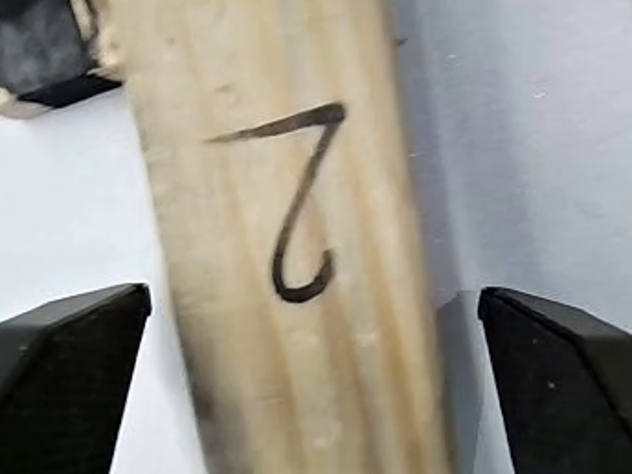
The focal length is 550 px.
Prompt: Compute the depth of the point at (203, 460) in camera coordinates.
Response: 3.9 inches.

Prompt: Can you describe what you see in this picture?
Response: A pale wooden piece with a dark handwritten mark on it lies over a white and grey surface, with a dark gripper finger on each side and a dark object in the upper left corner.

Prompt: How far does the camera sit from the numbered leg seen at (289, 50)?
Response: 3.3 inches.

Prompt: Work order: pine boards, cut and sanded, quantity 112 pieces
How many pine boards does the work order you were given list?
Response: 112 pieces

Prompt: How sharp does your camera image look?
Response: Somewhat soft and blurry

Prompt: Estimate the distance from the camera to the point at (41, 394).
Response: 2.7 inches.

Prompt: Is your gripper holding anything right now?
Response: No, the fingers are open on either side of the wooden piece, with visible gaps between them and it.

